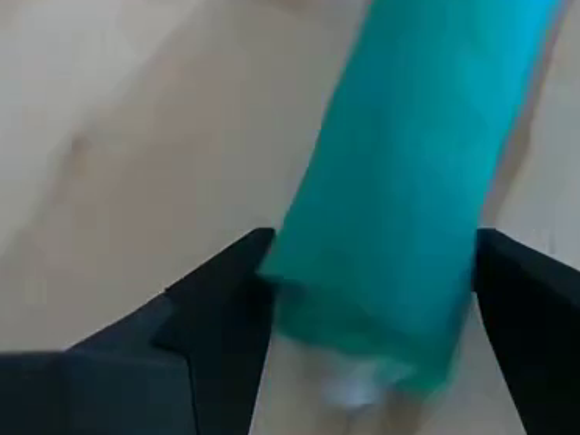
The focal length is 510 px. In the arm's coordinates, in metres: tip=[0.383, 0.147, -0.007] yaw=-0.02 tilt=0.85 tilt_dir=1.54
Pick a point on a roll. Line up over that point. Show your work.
Roll: at (423, 136)
Going straight down, the gripper lands at: (379, 247)
Error right in the picture ≈ 0.007 m
Error up in the picture ≈ 0.015 m
Picture right, in the arm's axes = (cos(yaw), sin(yaw)) = (cos(-0.02), sin(-0.02)) = (1.000, -0.020)
Picture up, in the arm's axes = (-sin(yaw), cos(yaw)) = (0.020, 1.000)
Move = error right × picture right + error up × picture up = 0.007 × (1.000, -0.020) + 0.015 × (0.020, 1.000) = (0.007, 0.015) m
New position = tip + move = (0.383, 0.147) + (0.007, 0.015) = (0.390, 0.162) m
Distance to move = √(0.007² + 0.015²) = 0.017 m
Lined up before moving (within 0.02 m)? 0.017 < 0.02, so yes
